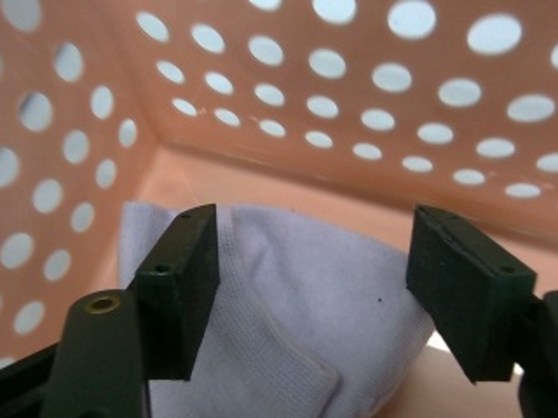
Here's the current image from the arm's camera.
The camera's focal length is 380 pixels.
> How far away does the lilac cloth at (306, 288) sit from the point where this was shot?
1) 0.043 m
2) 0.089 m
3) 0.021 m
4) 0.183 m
2
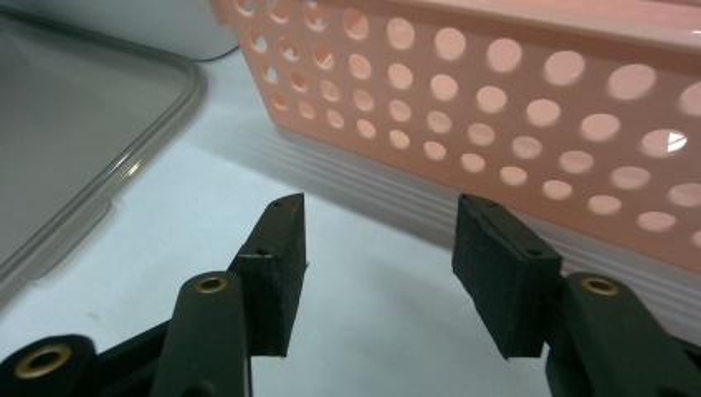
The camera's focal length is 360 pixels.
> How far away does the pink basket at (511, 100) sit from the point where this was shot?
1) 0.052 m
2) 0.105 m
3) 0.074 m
2
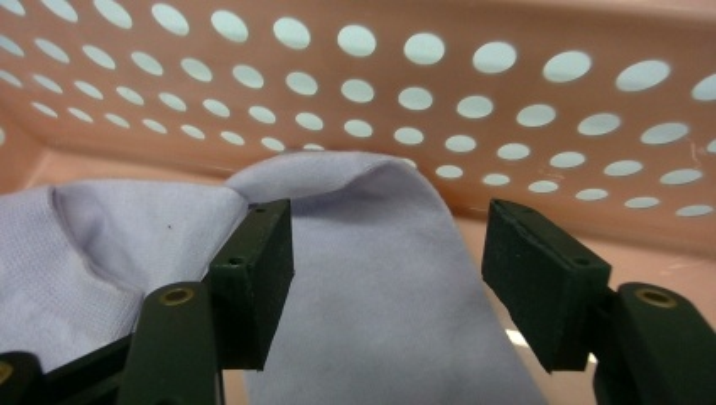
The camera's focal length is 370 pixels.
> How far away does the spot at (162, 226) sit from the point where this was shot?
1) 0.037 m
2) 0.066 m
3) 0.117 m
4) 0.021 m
3
